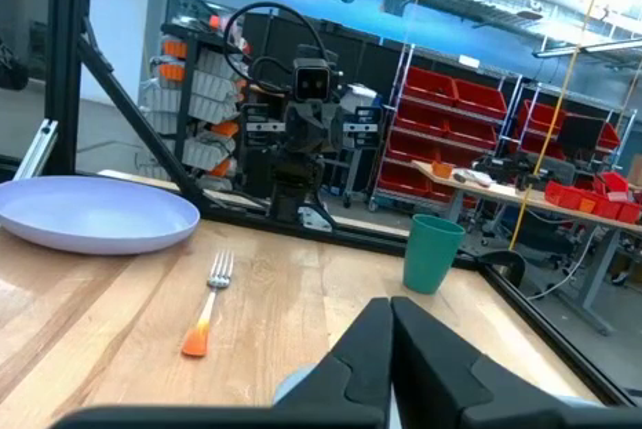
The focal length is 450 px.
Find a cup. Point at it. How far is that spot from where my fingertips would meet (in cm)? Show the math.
Where the fingertips would meet: at (386, 313), depth ≈ 10.9 cm
Cup: at (434, 235), depth ≈ 62.0 cm
Forward = object depth − fingertip depth = 62.0 − 10.9 = 51.1 cm
Right of the fingertips ≈ 11.6 cm
Down from the fingertips ≈ -2.2 cm
Total distance = √(forward² + right² + down²) = √(51.1² + 11.6² + (-2.2)²) = 52.4 cm
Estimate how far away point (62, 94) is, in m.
0.649
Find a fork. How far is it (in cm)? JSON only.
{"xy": [223, 264], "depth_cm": 57.8}
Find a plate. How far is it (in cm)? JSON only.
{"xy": [95, 215], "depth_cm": 62.0}
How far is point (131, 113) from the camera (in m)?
0.666
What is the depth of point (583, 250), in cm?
327.3
